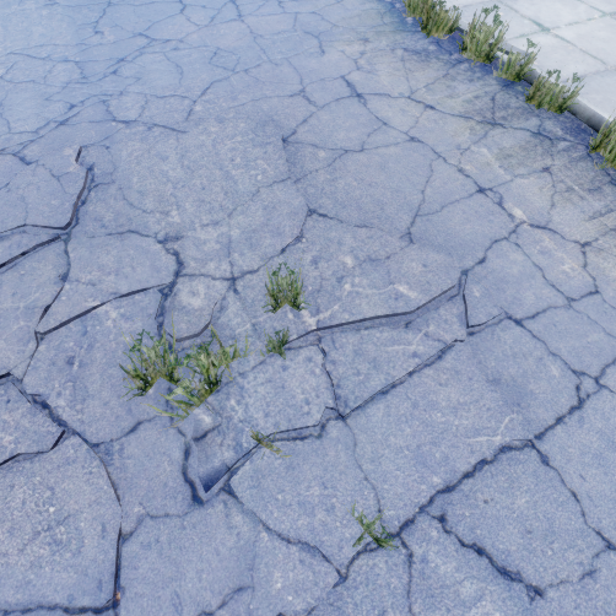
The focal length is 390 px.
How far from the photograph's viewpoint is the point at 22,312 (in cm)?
262

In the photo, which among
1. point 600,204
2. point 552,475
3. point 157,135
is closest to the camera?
point 552,475

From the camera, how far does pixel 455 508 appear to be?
2211mm

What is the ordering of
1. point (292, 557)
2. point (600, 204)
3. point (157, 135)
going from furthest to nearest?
point (157, 135) > point (600, 204) > point (292, 557)

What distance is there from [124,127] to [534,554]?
15.2 ft

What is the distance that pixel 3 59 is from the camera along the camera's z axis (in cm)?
440

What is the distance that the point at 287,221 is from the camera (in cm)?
319

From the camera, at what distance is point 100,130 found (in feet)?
12.3

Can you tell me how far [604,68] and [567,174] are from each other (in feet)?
6.91

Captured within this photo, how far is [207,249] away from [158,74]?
2755mm

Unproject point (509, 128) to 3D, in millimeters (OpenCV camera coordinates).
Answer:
(1977, -1788, 4009)

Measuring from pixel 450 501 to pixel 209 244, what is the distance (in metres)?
2.35

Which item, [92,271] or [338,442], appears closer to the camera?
[338,442]

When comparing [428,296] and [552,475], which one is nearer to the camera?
[552,475]

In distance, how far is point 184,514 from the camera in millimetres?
2075

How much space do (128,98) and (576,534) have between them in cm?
515

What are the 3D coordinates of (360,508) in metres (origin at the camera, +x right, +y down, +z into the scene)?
(0.26, 1.06, 2.14)

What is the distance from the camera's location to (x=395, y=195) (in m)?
3.44

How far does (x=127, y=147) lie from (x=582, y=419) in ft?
13.6

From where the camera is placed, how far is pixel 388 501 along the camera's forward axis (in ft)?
7.12

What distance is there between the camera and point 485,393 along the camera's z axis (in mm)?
2519

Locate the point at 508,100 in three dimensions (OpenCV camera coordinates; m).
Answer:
(2.10, -2.21, 4.27)

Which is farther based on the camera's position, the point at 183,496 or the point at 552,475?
the point at 552,475
